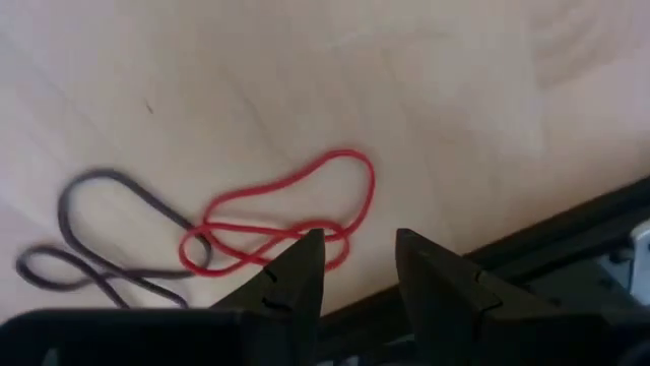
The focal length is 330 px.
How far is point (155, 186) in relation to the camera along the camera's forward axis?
0.405 ft

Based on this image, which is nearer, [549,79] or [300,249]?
[300,249]

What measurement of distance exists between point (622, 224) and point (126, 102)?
0.677 ft

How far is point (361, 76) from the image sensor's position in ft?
0.366

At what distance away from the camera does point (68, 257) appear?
5.30 inches

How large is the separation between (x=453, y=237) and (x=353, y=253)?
4.9 cm

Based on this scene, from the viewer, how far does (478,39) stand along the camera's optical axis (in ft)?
0.361

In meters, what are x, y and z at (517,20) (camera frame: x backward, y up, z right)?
(-0.108, 0.055, 0.063)

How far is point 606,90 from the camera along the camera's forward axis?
0.418 ft

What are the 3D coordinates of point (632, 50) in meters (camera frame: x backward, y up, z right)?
(-0.120, 0.049, 0.111)

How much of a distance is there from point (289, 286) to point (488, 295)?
0.039 m

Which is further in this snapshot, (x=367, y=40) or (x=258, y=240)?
(x=258, y=240)

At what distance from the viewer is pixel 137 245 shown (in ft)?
0.448

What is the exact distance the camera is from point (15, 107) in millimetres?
102

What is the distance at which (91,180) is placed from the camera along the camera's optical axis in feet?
0.389

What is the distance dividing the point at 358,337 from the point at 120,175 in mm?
132

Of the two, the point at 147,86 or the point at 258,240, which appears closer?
the point at 147,86
